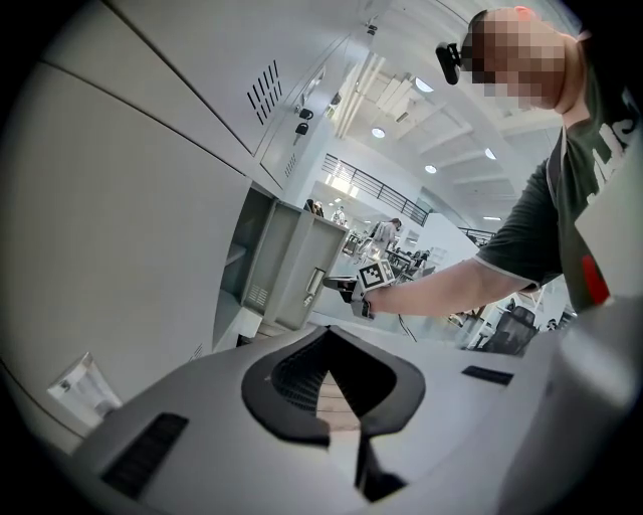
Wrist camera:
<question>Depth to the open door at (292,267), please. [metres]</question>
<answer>About 0.545 metres from the camera.</answer>
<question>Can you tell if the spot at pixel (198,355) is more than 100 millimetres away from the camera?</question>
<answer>yes</answer>
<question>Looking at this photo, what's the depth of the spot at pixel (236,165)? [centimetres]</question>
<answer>Depth: 16.1 centimetres.</answer>
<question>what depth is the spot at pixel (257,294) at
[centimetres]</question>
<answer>It's roughly 55.3 centimetres from the lens.</answer>
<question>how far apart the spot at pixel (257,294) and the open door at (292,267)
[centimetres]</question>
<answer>About 18.0 centimetres.</answer>
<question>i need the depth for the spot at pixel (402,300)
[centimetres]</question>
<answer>It's about 33.9 centimetres away.</answer>
